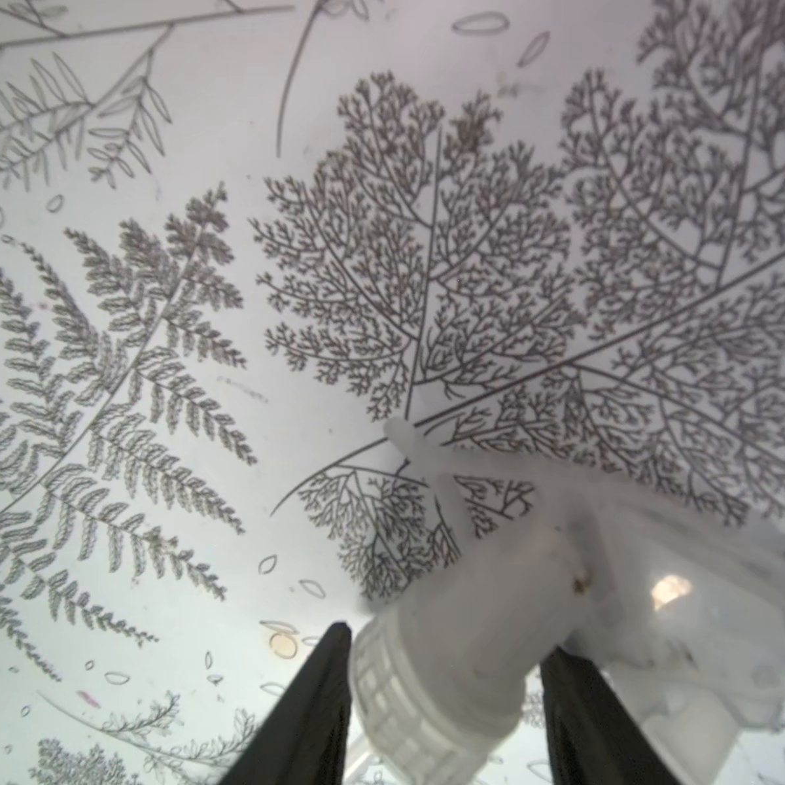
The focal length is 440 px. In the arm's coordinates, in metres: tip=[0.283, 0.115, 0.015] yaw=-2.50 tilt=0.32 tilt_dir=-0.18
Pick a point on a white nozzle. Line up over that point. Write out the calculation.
White nozzle: pixel (487, 612)
Going straight down, the gripper lands at: (444, 646)
Error right in the image ≈ 0.010 m
Error up in the image ≈ 0.020 m
Image right, in the arm's axes = (cos(yaw), sin(yaw)) = (cos(-2.50), sin(-2.50)) = (-0.801, -0.598)
Image up, in the arm's axes = (-sin(yaw), cos(yaw)) = (0.598, -0.801)
Move = error right × image right + error up × image up = 0.010 × (-0.801, -0.598) + 0.020 × (0.598, -0.801) = (0.004, -0.022) m
Goal = tip + move = (0.283, 0.115) + (0.004, -0.022) = (0.287, 0.093) m
Length of the move = √(0.004² + (-0.022)²) = 0.022 m
Lined up before the move (within 0.02 m)? 0.022 ≥ 0.02, so no
